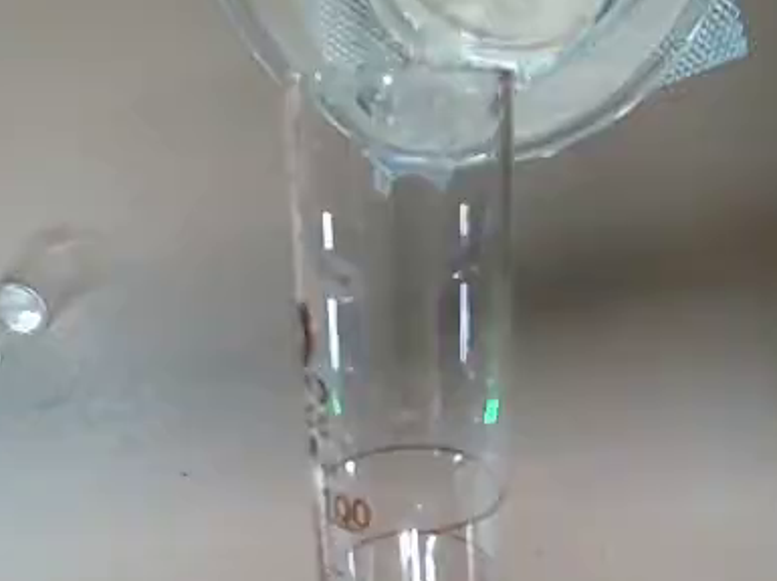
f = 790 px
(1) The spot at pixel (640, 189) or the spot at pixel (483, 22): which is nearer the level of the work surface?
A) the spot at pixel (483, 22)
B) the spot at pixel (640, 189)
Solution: B) the spot at pixel (640, 189)
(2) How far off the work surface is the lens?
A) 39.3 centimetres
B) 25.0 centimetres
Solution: A) 39.3 centimetres
